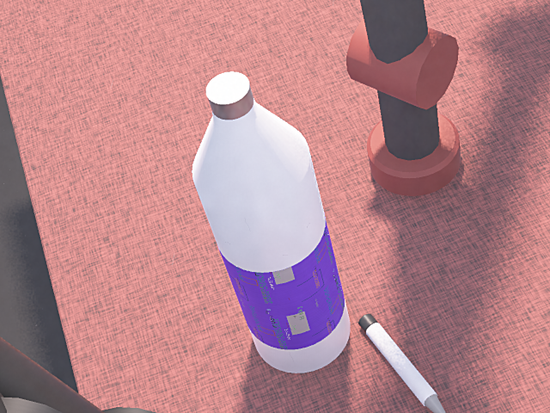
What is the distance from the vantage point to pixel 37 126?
1.194 metres

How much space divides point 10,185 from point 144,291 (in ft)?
3.509

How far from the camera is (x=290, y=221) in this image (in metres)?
0.784

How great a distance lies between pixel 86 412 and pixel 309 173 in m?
0.242

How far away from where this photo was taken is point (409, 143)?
1001 mm

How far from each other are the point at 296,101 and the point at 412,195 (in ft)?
0.609

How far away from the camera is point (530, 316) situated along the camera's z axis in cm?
93.3

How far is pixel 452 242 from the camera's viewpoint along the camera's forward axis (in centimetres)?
99.6

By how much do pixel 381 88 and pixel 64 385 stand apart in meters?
0.429

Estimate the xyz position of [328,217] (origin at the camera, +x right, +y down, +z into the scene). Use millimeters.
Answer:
(52, 10, 1041)

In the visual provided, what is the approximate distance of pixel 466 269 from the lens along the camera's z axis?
97.5 cm

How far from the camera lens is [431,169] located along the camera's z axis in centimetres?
101.0

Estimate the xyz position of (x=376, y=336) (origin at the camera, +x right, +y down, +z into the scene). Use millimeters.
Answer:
(88, 113, 932)

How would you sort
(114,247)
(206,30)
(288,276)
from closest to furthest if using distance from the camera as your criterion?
(288,276) < (114,247) < (206,30)

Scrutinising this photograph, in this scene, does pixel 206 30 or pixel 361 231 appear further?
pixel 206 30

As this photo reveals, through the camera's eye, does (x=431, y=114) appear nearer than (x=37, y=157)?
Yes

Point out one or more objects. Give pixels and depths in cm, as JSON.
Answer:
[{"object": "marker", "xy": [400, 363], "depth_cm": 91.1}]

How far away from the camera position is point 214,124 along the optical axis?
746 mm
